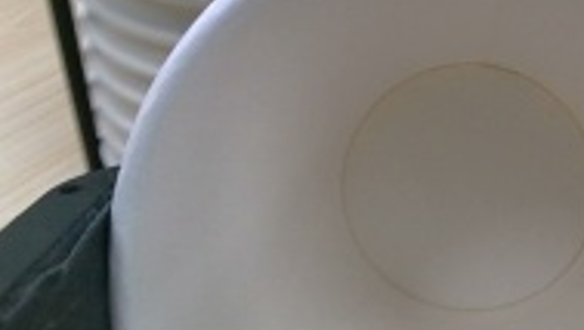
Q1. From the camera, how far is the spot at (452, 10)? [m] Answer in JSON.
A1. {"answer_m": 0.085}

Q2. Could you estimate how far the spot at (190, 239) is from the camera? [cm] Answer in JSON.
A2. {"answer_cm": 8.9}

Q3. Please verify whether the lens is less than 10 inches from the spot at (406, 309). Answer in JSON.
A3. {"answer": true}

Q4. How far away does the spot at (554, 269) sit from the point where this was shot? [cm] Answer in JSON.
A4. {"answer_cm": 10.8}

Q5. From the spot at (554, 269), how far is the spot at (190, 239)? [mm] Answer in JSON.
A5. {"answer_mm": 61}

